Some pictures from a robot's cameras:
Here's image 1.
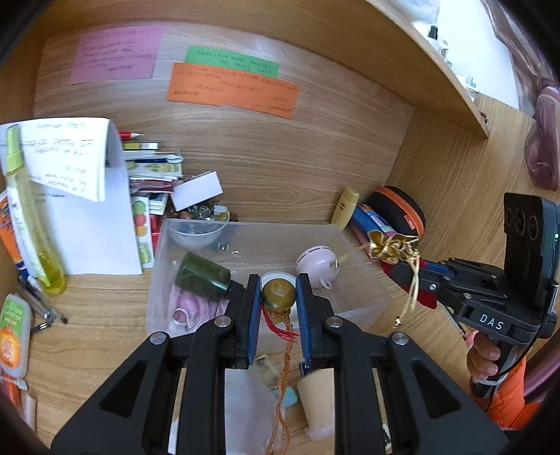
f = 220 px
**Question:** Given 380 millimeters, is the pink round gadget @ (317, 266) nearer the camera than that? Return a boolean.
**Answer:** True

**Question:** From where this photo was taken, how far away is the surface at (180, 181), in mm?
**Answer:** 264

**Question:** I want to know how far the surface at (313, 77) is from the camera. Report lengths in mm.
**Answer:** 292

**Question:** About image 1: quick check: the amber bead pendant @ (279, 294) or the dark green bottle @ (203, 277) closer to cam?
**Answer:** amber bead pendant

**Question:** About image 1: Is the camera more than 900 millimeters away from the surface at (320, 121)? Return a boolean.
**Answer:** False

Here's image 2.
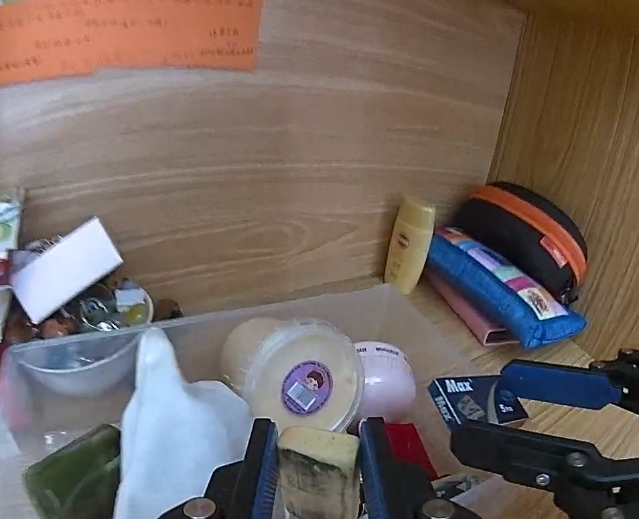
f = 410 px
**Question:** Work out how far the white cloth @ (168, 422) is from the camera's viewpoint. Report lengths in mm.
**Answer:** 125

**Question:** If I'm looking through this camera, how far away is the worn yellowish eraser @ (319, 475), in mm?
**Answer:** 108

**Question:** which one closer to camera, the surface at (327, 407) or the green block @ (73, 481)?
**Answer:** green block @ (73, 481)

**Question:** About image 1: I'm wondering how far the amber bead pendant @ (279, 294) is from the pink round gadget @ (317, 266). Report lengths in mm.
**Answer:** 172

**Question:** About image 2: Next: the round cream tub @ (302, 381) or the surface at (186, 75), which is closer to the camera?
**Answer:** round cream tub @ (302, 381)

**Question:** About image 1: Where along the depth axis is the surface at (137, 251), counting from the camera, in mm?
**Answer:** 220

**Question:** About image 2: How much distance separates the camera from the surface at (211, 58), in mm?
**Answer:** 269

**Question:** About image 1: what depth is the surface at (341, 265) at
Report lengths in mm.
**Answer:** 309

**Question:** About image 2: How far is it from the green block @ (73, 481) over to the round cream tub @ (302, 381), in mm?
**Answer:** 115

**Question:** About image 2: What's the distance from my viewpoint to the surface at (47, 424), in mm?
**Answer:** 208

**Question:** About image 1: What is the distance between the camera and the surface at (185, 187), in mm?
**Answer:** 259

